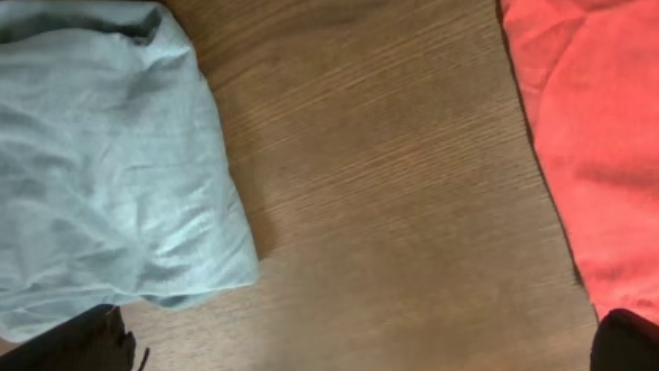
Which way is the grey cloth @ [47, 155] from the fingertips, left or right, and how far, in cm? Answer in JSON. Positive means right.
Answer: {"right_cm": -17.4}
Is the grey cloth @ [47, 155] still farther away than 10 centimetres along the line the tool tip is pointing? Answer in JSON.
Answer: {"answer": true}
